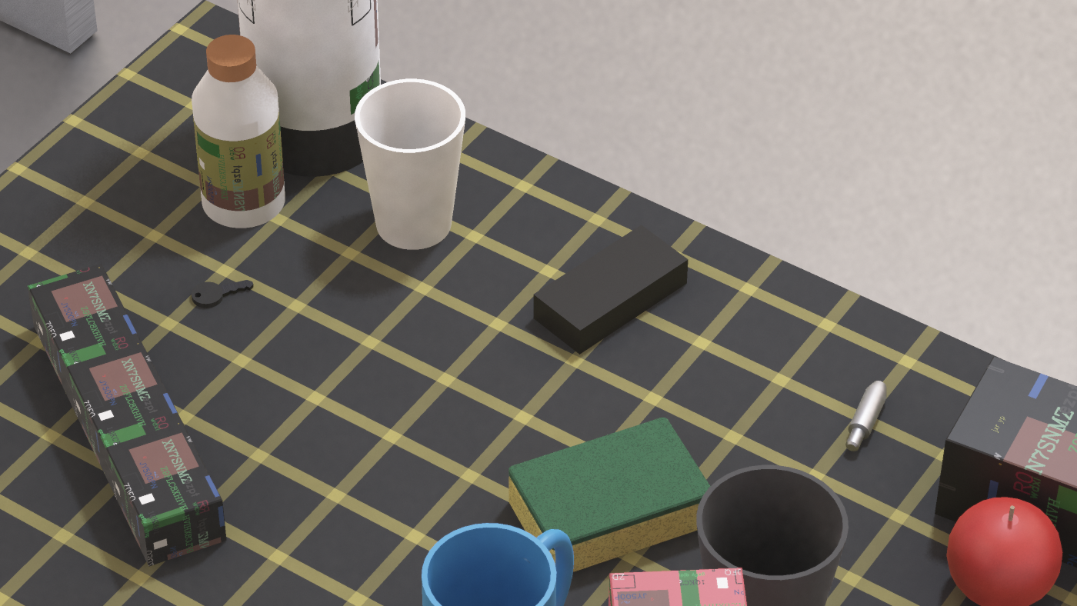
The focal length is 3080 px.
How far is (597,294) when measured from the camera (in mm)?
1891

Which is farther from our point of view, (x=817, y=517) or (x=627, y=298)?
(x=627, y=298)

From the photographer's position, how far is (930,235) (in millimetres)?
2841

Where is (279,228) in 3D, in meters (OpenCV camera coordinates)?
(-0.165, -0.048, 1.962)

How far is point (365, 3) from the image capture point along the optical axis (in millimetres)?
1921

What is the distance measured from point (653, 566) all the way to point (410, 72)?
51.30 inches

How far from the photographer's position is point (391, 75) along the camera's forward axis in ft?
9.829

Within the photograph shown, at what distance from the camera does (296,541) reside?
177.8 cm

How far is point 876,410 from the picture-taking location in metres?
1.838

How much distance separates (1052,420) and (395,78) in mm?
1339

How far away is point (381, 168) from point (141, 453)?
246 millimetres

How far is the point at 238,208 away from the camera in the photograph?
194.9 centimetres

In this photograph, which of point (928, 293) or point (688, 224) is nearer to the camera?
point (688, 224)

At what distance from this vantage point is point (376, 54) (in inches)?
77.46

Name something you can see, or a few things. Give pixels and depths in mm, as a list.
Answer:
- sponge [611, 492]: 1765 mm
- cup [411, 158]: 1881 mm

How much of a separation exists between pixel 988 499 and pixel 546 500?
25.0 centimetres

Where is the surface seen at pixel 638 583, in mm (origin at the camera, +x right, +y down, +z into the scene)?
(49, 138, 1516)

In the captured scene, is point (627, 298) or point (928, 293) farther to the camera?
point (928, 293)
